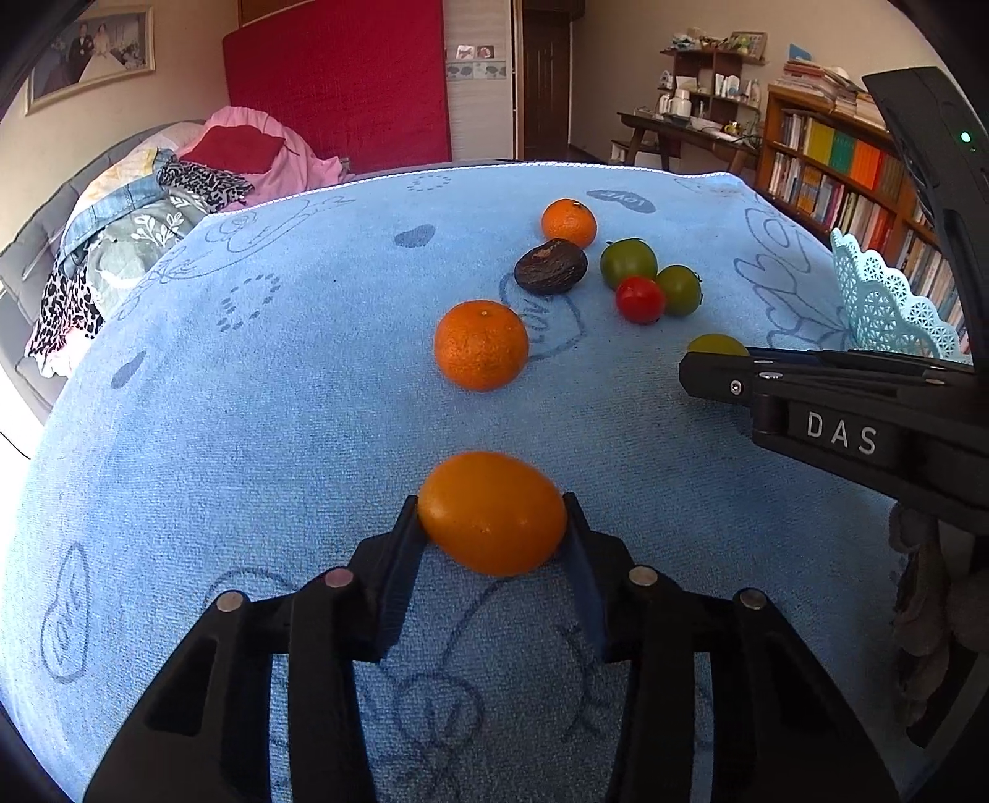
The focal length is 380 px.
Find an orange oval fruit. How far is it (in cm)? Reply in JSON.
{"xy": [493, 511], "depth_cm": 9.8}
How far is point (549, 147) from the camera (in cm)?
417.2
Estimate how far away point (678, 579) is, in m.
0.110
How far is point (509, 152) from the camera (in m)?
2.823
